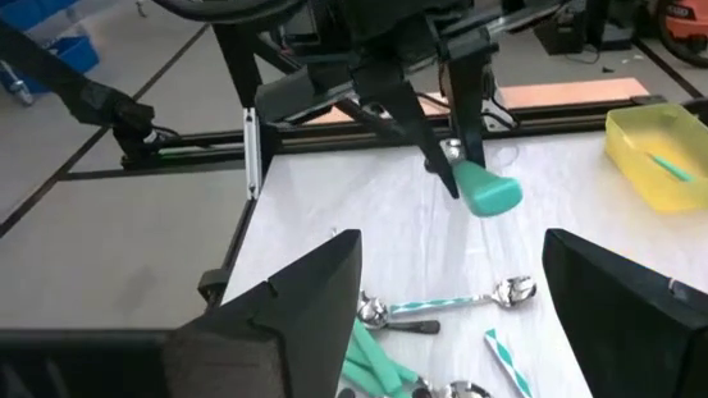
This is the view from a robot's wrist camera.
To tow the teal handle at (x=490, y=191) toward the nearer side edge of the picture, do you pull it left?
no
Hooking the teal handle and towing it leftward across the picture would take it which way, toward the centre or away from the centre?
toward the centre
